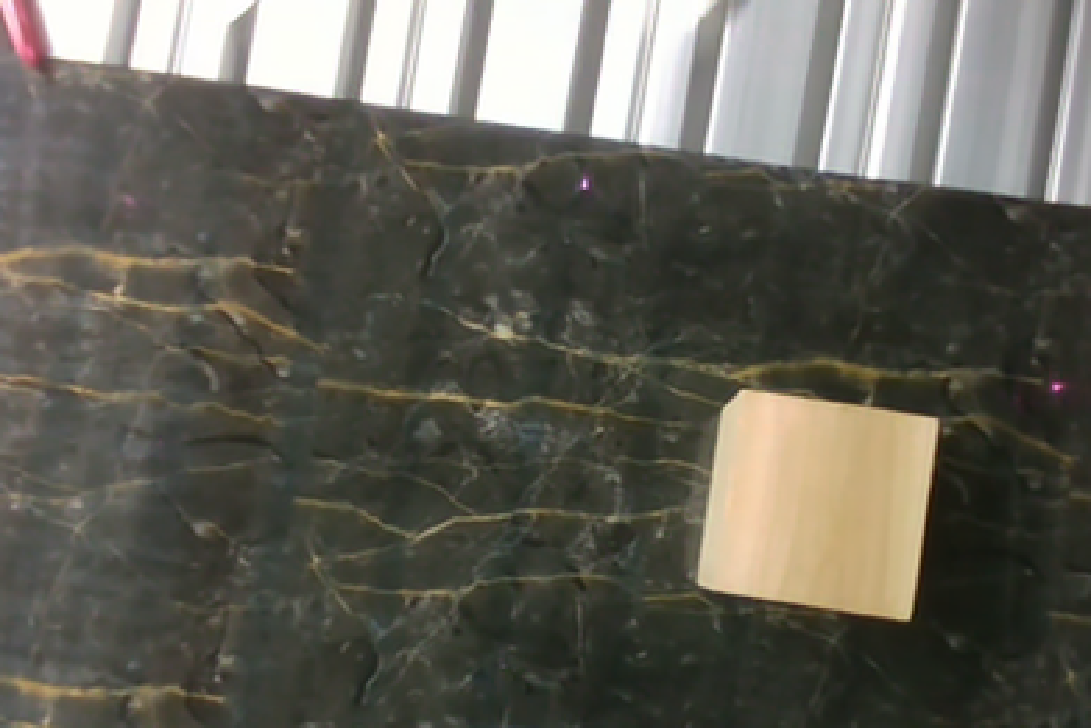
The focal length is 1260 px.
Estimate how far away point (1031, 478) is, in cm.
42.9
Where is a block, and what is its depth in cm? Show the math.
Location: (816, 503)
Edge pixels: (802, 607), (833, 403)
Apparent size = √((833 - 802)² + (607 - 403)²) = 206 px
Actual size ≈ 6.1 cm
Distance = focal length · actual size / apparent size = 1260 · 6.1 / 206 = 37.3 cm
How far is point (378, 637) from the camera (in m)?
0.425
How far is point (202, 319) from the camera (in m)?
0.430
